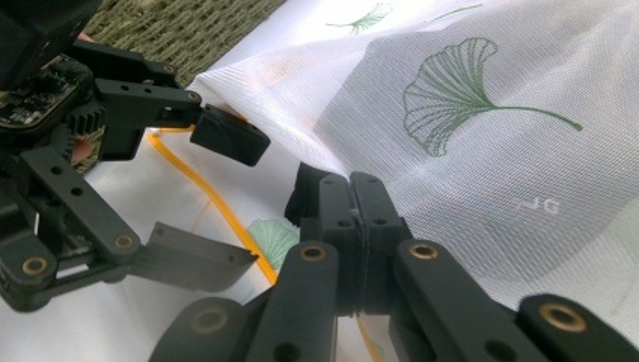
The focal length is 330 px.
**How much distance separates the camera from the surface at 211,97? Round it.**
The camera is 0.18 meters from the surface at 211,97.

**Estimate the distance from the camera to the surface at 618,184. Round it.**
0.18 meters or so.

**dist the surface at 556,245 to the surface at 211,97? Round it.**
Just about 0.20 meters.

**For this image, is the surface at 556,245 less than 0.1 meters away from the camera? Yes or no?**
no

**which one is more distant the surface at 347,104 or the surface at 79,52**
The farther one is the surface at 347,104.

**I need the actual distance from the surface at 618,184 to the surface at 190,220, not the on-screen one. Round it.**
Close to 0.26 meters.

